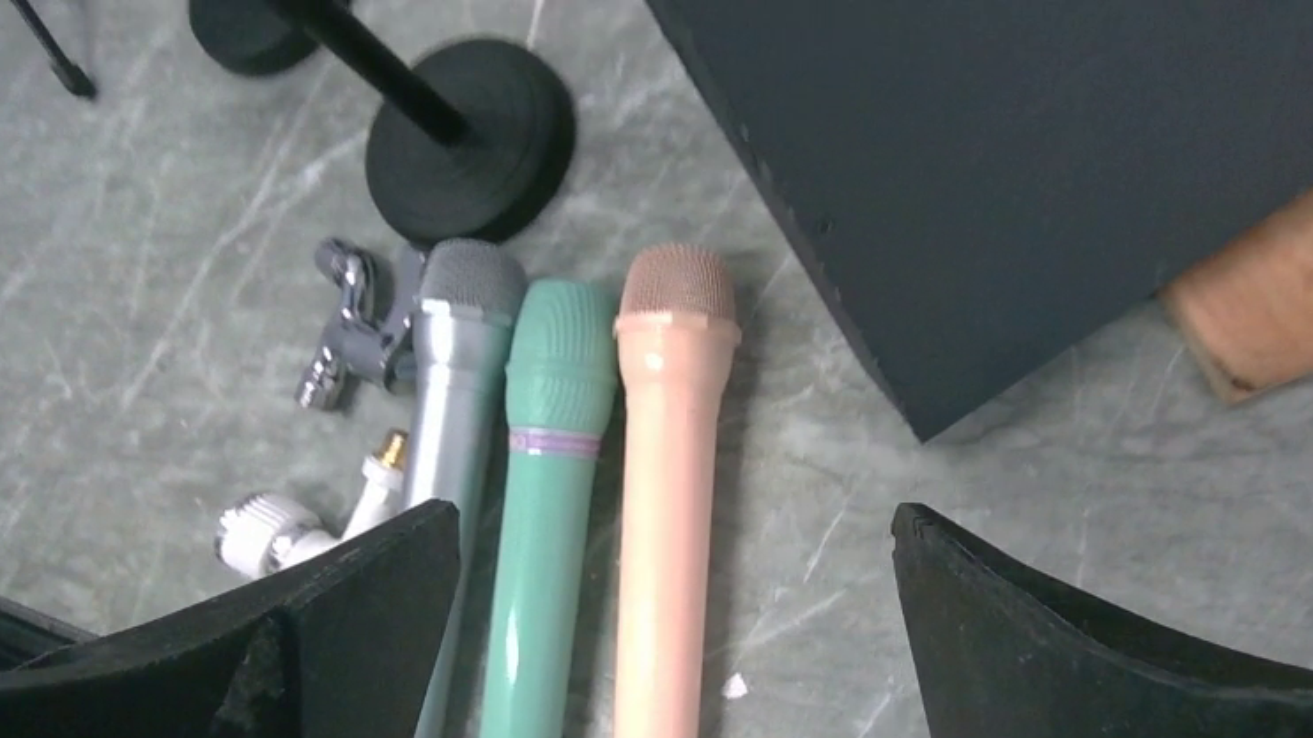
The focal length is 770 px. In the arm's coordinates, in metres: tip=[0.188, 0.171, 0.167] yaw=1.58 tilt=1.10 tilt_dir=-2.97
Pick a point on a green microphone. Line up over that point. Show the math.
Green microphone: pixel (563, 361)
Spot straight below the gripper: (816, 549)
Offset right in the image ≈ -0.088 m
Offset up in the image ≈ 0.071 m
Image right, in the arm's axes = (cos(yaw), sin(yaw)) = (cos(1.58), sin(1.58)) = (-0.009, 1.000)
Image up, in the arm's axes = (-sin(yaw), cos(yaw)) = (-1.000, -0.009)
Move = offset right * image right + offset up * image up = -0.088 * (-0.009, 1.000) + 0.071 * (-1.000, -0.009) = (-0.070, -0.089) m
New position = tip + move = (0.188, 0.171) + (-0.070, -0.089) = (0.118, 0.082) m
Length of the move = sqrt((-0.070)^2 + (-0.089)^2) = 0.113 m
Lined up before moving (within 0.02 m)? 0.113 >= 0.02, so no
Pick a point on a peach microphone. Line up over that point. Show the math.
Peach microphone: pixel (673, 328)
Spot straight below the gripper: (816, 549)
Offset right in the image ≈ -0.041 m
Offset up in the image ≈ 0.077 m
Image right, in the arm's axes = (cos(yaw), sin(yaw)) = (cos(1.58), sin(1.58)) = (-0.009, 1.000)
Image up, in the arm's axes = (-sin(yaw), cos(yaw)) = (-1.000, -0.009)
Move = offset right * image right + offset up * image up = -0.041 * (-0.009, 1.000) + 0.077 * (-1.000, -0.009) = (-0.077, -0.042) m
New position = tip + move = (0.188, 0.171) + (-0.077, -0.042) = (0.111, 0.129) m
Length of the move = sqrt((-0.077)^2 + (-0.042)^2) = 0.088 m
Lined up before moving (within 0.02 m)? 0.088 >= 0.02, so no
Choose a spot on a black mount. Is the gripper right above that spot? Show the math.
Black mount: pixel (475, 124)
Spot straight below the gripper: (816, 549)
Offset right in the image ≈ -0.149 m
Offset up in the image ≈ 0.196 m
Image right, in the arm's axes = (cos(yaw), sin(yaw)) = (cos(1.58), sin(1.58)) = (-0.009, 1.000)
Image up, in the arm's axes = (-sin(yaw), cos(yaw)) = (-1.000, -0.009)
Move = offset right * image right + offset up * image up = -0.149 * (-0.009, 1.000) + 0.196 * (-1.000, -0.009) = (-0.195, -0.151) m
New position = tip + move = (0.188, 0.171) + (-0.195, -0.151) = (-0.007, 0.020) m
Length of the move = sqrt((-0.195)^2 + (-0.151)^2) = 0.247 m
Lined up (within 0.02 m)? 0.247 >= 0.02, so no
